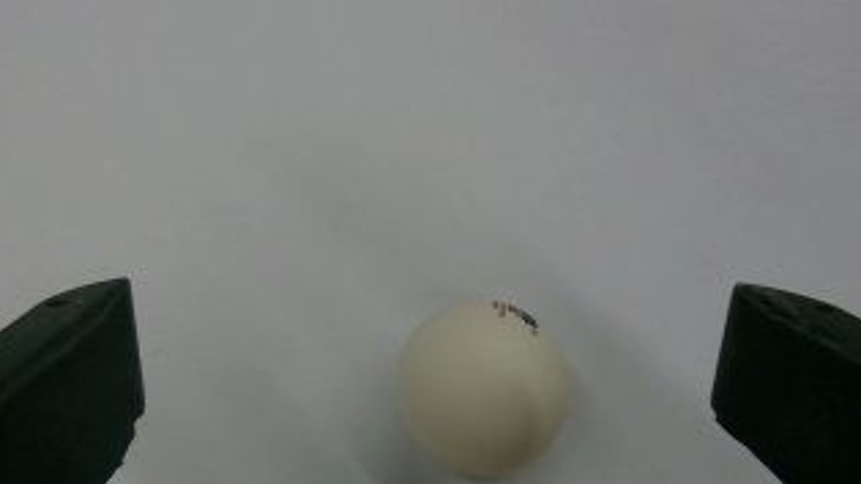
* **the ball seen at (485, 386) breadth (cm):** 3.9
* **viewer distance to the ball seen at (485, 386) (cm):** 12.6
